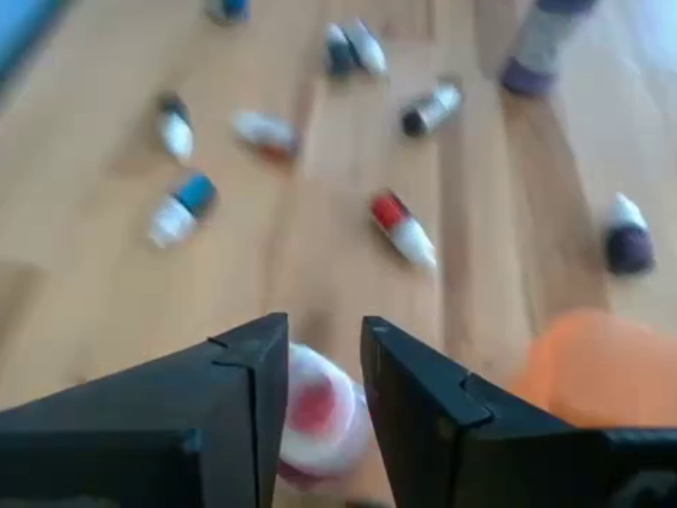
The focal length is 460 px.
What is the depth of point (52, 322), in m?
0.240
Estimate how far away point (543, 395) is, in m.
0.208
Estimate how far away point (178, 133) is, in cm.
29.2
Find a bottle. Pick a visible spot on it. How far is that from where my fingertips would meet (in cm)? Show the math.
Where the fingertips would meet: at (332, 332), depth ≈ 10.9 cm
Bottle: at (536, 50), depth ≈ 30.0 cm
Ahead = object depth − fingertip depth = 30.0 − 10.9 = 19.1 cm
Right of the fingertips ≈ 15.4 cm
Down from the fingertips ≈ -15.4 cm
Total distance = √(ahead² + right² + down²) = √(19.1² + 15.4² + (-15.4)²) = 29.0 cm
